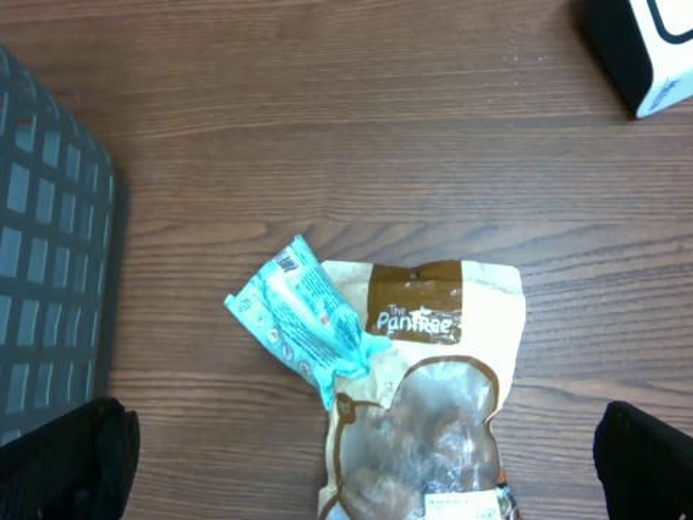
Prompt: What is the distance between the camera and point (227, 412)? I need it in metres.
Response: 0.364 m.

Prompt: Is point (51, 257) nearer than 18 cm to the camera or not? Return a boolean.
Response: false

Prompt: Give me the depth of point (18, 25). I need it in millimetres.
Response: Maybe 459 mm.

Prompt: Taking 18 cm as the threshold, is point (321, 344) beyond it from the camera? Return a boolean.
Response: true

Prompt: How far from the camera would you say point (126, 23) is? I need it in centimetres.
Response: Roughly 44.6 cm from the viewpoint.

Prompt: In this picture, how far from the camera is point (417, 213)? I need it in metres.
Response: It's 0.379 m away.

